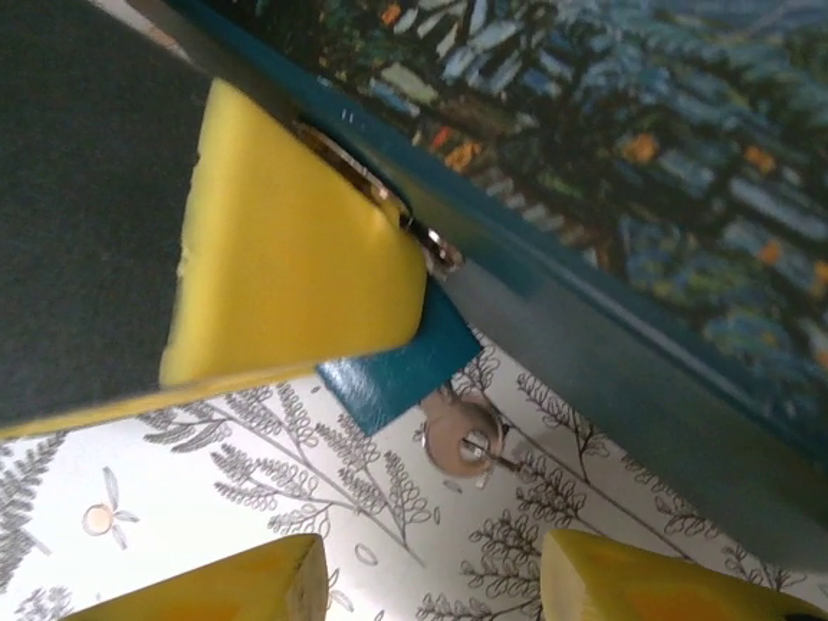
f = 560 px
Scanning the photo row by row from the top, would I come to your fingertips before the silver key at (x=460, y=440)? No.
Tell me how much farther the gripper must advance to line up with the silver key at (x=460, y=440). About 48 mm.
